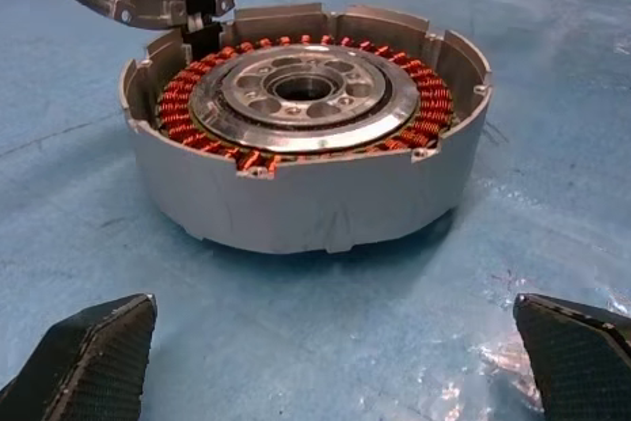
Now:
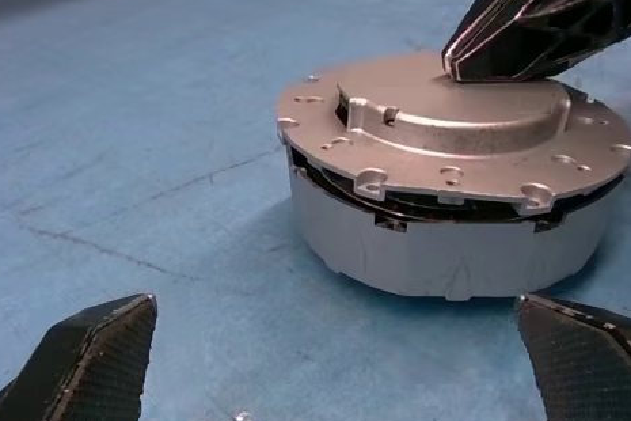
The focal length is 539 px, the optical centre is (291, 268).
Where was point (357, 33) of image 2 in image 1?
out of view
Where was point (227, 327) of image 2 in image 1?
[42, 318]
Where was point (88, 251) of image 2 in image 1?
out of view
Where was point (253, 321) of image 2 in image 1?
[74, 308]
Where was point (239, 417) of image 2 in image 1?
out of view
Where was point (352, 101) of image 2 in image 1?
moved
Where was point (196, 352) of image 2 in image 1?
out of view
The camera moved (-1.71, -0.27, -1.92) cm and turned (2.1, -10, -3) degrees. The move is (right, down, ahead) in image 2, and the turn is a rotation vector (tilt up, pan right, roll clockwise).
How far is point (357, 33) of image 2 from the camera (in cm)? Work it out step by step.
Same point in image 1: out of view, so can't triangulate
Depth by eye ≈ 30.0 cm
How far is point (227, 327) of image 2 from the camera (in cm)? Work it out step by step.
Same point in image 1: (42, 318)
Lens distortion: small
With the camera's turn undone = (42, 318) rotated by (-2.1, 10, 3) degrees = (145, 324)
Parallax in x = 145 - 227 = -82 px
Pixels from centre = 145 - 291 = -146 px
Depth = (focal length · move right - pixels from centre · move ahead) / parallax = (539 · (-1.71) - (-146) · (-1.92)) / (-82) = (-921.69 - 280.32) / (-82) = -1202.01 / (-82) = 14.7 cm
